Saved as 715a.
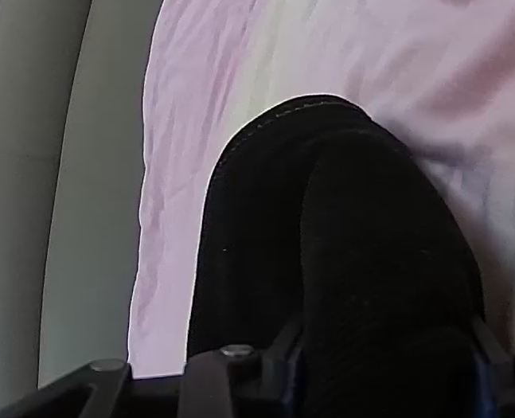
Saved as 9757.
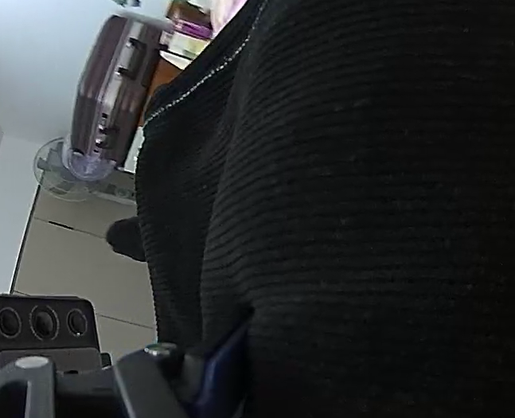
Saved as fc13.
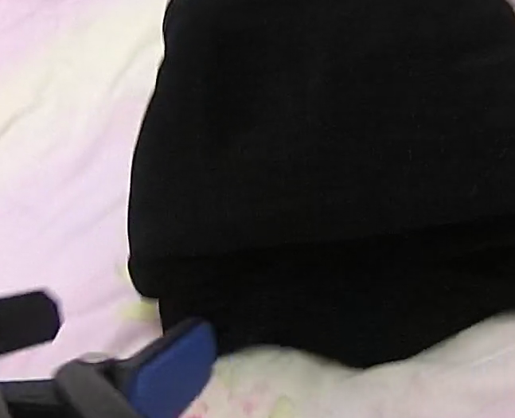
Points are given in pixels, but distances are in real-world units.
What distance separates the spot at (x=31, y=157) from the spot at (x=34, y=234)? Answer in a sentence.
The spot at (x=31, y=157) and the spot at (x=34, y=234) are 10.6 centimeters apart.
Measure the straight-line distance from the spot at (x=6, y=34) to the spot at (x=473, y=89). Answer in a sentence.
Going straight from the spot at (x=6, y=34) to the spot at (x=473, y=89) covers 64.7 centimeters.
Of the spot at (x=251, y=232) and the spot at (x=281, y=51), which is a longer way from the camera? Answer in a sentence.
Out of the spot at (x=251, y=232) and the spot at (x=281, y=51), the one further from the camera is the spot at (x=281, y=51).
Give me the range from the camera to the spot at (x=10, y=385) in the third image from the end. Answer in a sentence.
The range from the camera to the spot at (x=10, y=385) in the third image from the end is 139.9 centimeters.
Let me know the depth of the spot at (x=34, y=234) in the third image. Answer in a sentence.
In camera coordinates, the spot at (x=34, y=234) in the third image has a depth of 44.8 centimeters.
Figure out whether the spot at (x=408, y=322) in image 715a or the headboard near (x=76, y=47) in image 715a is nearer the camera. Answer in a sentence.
When the headboard near (x=76, y=47) in image 715a and the spot at (x=408, y=322) in image 715a are compared by distance to the camera, the closer is the spot at (x=408, y=322) in image 715a.
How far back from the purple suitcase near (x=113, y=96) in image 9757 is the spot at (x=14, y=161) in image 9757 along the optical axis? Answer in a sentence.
With the purple suitcase near (x=113, y=96) in image 9757 set to zero depth, the spot at (x=14, y=161) in image 9757 sits at 139.2 centimeters.
